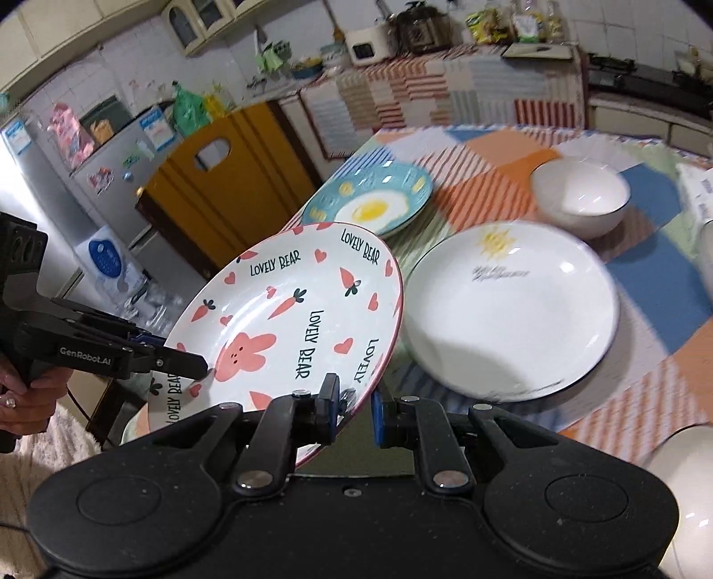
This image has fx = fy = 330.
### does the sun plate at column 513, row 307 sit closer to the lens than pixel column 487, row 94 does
yes

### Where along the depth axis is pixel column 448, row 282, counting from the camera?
32.8 centimeters

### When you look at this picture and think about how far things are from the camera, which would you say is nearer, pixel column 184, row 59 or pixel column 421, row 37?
pixel column 421, row 37

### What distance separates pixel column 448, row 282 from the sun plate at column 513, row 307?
7.2 centimeters

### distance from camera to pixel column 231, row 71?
190.9 centimeters

